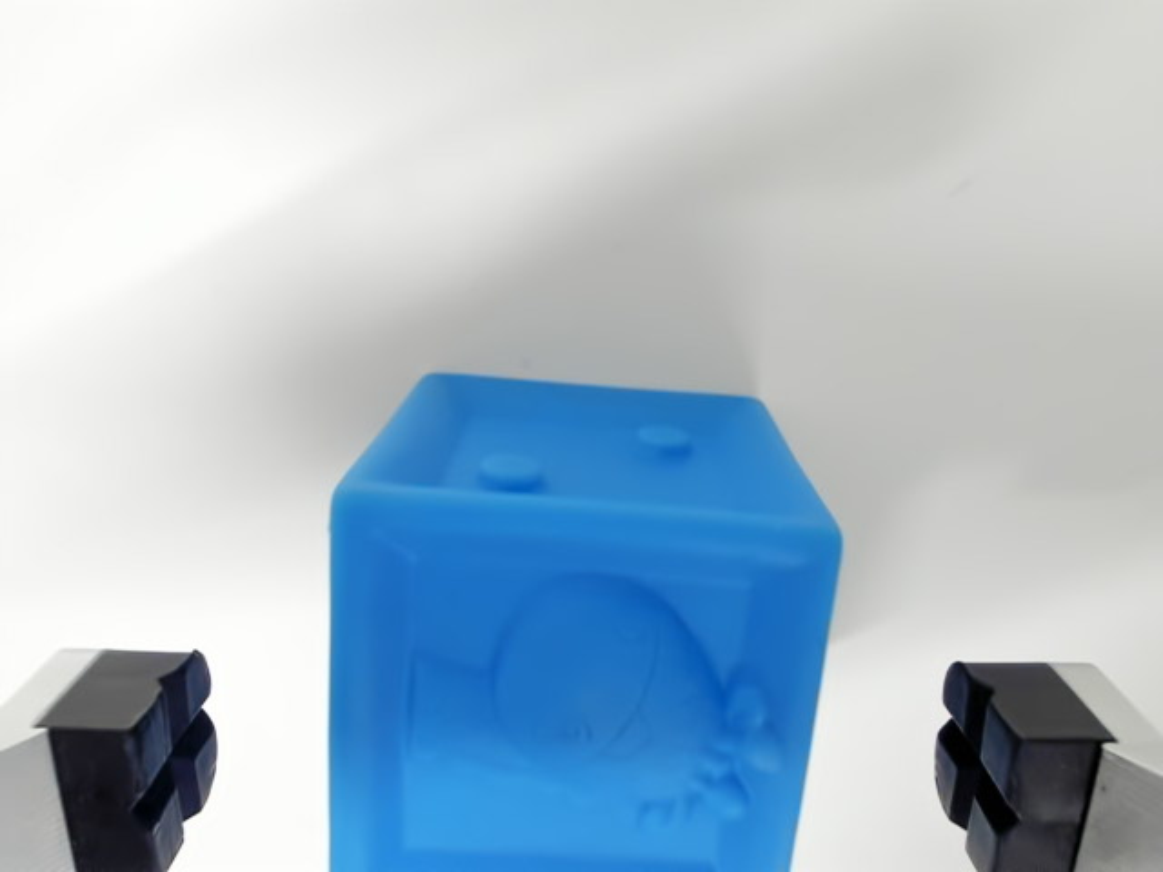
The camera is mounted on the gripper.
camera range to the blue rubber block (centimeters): 10.0
